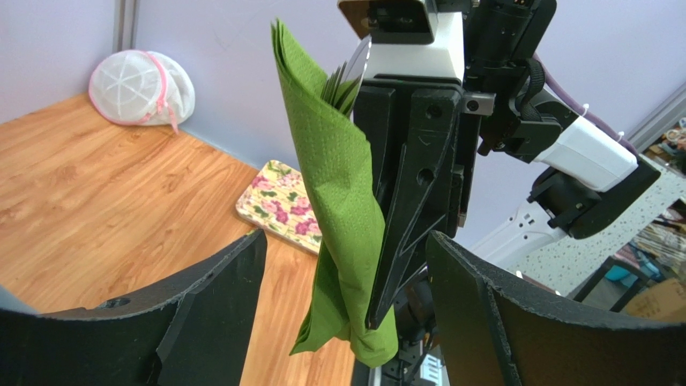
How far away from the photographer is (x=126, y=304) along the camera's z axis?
0.072 meters

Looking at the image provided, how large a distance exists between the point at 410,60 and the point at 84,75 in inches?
31.71

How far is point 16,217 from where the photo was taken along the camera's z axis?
0.488 m

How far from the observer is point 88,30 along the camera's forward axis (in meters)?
0.668

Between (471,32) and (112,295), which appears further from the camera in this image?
(112,295)

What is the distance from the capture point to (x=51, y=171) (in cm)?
56.3

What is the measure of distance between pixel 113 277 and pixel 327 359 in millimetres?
338

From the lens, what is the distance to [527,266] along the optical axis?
251.6 centimetres

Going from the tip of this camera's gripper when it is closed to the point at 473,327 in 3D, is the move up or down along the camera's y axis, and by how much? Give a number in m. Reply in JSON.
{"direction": "down", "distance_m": 0.017}

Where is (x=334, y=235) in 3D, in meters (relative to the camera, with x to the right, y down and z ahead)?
(-0.006, 0.017, 0.152)

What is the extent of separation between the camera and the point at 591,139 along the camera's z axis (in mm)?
348

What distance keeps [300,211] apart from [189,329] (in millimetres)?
685

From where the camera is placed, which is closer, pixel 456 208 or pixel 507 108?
pixel 456 208

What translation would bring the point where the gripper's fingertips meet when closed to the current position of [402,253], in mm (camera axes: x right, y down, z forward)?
(30, 11, 36)

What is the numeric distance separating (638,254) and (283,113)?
3.952 m

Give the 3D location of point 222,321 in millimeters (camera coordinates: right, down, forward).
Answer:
(-36, 35, 98)

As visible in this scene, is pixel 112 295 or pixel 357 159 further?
pixel 112 295

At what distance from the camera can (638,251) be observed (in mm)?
3356

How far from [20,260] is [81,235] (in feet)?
0.240

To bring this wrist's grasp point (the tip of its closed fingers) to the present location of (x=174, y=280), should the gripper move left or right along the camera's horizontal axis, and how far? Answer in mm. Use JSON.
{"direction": "left", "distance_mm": 45}

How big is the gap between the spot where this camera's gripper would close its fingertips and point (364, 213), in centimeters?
1.7

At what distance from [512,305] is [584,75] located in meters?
0.735

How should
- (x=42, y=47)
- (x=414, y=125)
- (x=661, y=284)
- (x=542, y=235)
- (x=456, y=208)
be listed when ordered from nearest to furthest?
(x=414, y=125) < (x=456, y=208) < (x=542, y=235) < (x=42, y=47) < (x=661, y=284)

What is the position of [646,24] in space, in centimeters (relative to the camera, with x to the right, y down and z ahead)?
(50.7, -29.2, 58.6)

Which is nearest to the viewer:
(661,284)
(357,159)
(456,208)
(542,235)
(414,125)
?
(357,159)

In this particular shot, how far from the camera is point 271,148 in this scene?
841mm

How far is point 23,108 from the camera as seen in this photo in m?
0.618
